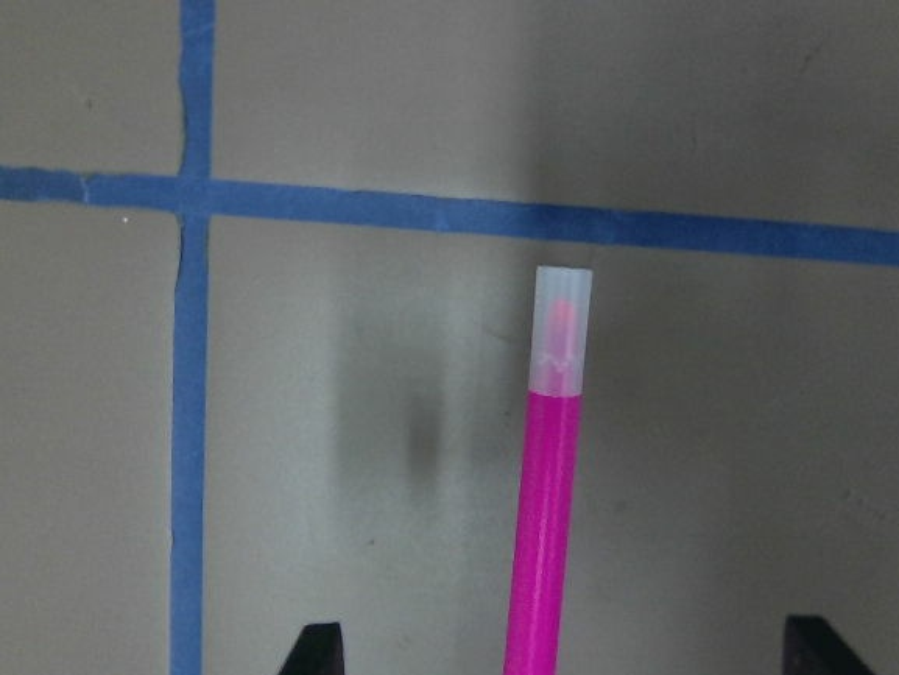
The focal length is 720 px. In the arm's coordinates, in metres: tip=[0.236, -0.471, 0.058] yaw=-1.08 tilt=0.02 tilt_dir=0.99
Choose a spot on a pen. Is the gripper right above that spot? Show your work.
Pen: at (547, 560)
Where the gripper would land: (548, 558)
Offset right in the image ≈ 0.000 m
Offset up in the image ≈ -0.001 m
Image right, in the arm's axes = (cos(yaw), sin(yaw)) = (cos(-1.08), sin(-1.08)) = (0.471, -0.882)
Image up, in the arm's axes = (-sin(yaw), cos(yaw)) = (0.882, 0.471)
Move = offset right × image right + offset up × image up = 0.000 × (0.471, -0.882) + (-0.001) × (0.882, 0.471) = (-0.001, 0.000) m
New position = tip + move = (0.236, -0.471) + (-0.001, 0.000) = (0.235, -0.471) m
Distance to move = √((-0.001)² + 0.000²) = 0.001 m
Lined up (within 0.02 m)? 0.001 < 0.02, so yes
